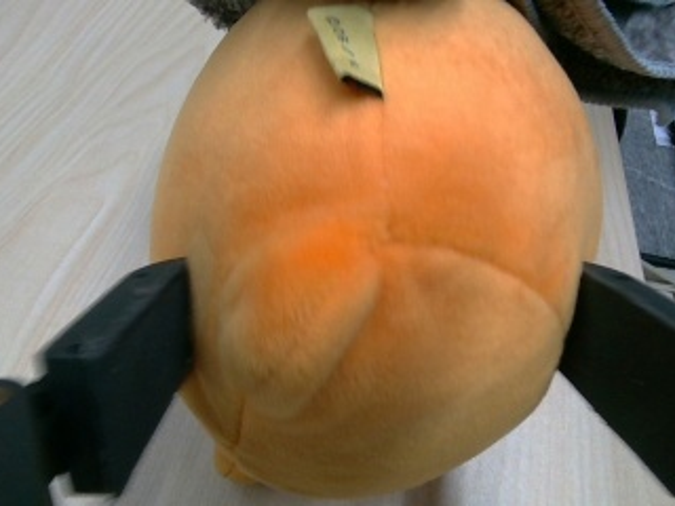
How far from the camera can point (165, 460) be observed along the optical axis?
0.463 feet

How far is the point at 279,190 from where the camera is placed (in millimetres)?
69

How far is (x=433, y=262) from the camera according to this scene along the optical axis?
0.217 feet

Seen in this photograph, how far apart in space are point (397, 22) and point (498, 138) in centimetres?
2.4

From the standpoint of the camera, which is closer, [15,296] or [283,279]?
[283,279]

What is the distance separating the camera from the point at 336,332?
0.06 meters

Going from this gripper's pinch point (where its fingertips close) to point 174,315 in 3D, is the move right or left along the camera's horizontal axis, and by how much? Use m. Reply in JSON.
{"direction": "left", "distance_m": 0.036}

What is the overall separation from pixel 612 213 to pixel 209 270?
193 millimetres

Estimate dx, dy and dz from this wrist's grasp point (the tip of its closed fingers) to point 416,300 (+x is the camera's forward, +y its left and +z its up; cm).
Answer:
(-4.8, -0.3, 0.1)

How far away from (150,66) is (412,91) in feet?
0.80

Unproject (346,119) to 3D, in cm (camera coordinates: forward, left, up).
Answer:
(6.7, -0.1, 2.0)

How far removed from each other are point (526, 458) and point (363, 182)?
122 mm

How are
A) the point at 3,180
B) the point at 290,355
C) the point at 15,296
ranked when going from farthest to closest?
1. the point at 3,180
2. the point at 15,296
3. the point at 290,355

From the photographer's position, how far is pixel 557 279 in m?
0.08

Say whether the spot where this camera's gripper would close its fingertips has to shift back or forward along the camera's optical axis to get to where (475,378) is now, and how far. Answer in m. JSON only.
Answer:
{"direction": "back", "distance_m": 0.044}

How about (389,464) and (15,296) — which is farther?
(15,296)

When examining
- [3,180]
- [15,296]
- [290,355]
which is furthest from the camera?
[3,180]

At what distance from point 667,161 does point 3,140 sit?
142.6cm

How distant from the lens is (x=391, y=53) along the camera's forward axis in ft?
0.23

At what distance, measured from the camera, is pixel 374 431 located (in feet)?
0.23

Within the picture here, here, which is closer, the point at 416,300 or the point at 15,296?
the point at 416,300

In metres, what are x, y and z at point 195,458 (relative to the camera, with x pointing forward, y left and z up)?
(0.142, 0.044, -0.064)

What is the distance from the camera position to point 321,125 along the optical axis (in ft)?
0.22

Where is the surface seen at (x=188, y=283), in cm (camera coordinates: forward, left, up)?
(8.2, 2.7, -0.5)

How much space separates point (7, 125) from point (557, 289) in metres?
0.27

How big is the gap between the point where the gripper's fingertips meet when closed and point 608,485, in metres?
0.10

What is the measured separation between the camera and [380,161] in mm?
65
